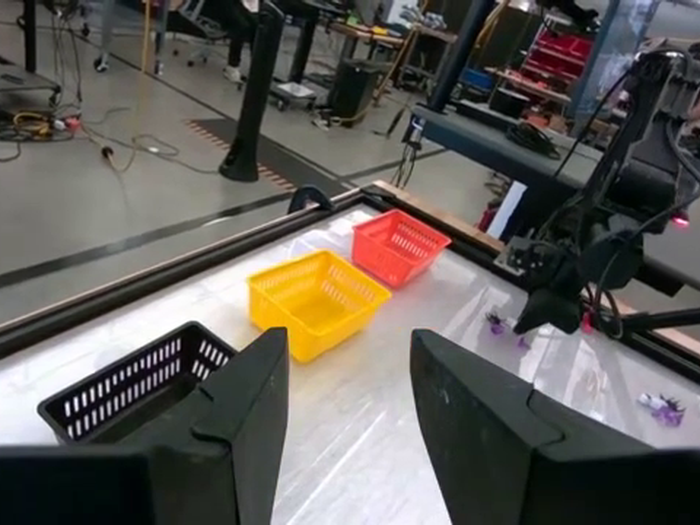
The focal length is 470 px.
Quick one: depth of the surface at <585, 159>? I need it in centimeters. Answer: about 128.5 centimeters
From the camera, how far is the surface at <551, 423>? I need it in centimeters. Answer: about 6.6 centimeters
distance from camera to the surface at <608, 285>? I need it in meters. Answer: about 0.573 meters
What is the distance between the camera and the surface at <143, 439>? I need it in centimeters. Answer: about 5.8 centimeters
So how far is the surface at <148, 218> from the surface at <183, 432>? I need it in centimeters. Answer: about 239.0 centimeters
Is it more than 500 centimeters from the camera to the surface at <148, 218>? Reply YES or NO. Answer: NO
